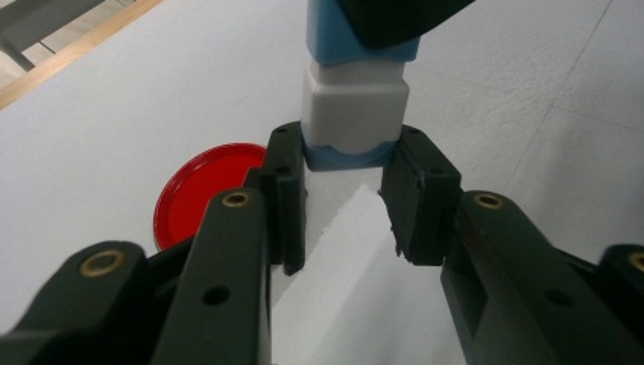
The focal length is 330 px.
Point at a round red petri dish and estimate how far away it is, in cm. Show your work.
Position in the image: (213, 172)
Opposite edges: (155, 233), (244, 143)
Apparent size = √((244 − 155)² + (233 − 143)²) = 127 px
Actual size ≈ 6.7 cm
Distance from the camera = focal length × actual size ÷ apparent size = 330 × 6.7 ÷ 127 = 17.4 cm
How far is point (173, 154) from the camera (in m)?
0.219
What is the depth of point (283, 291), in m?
0.153
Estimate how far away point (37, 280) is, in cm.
18.3
